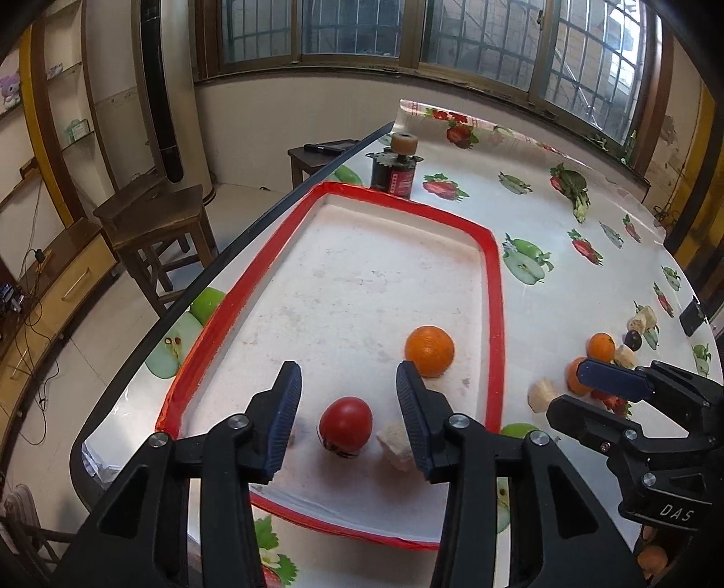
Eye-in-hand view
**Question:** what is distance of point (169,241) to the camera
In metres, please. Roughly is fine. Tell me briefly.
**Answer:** Maybe 1.33 metres.

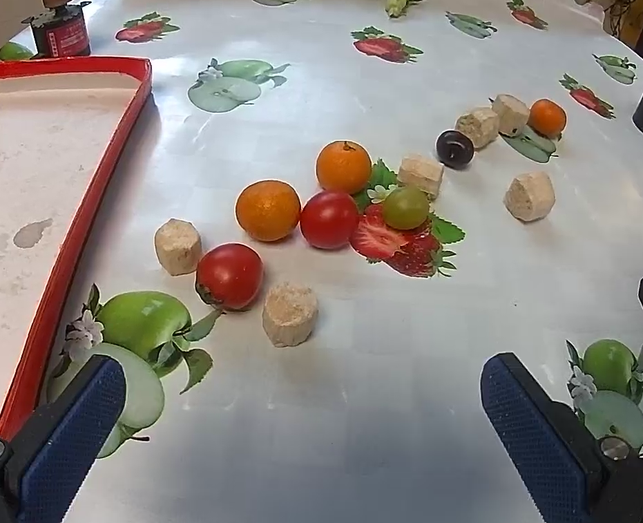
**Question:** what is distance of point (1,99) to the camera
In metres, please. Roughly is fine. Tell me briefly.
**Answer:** Maybe 0.29 metres.

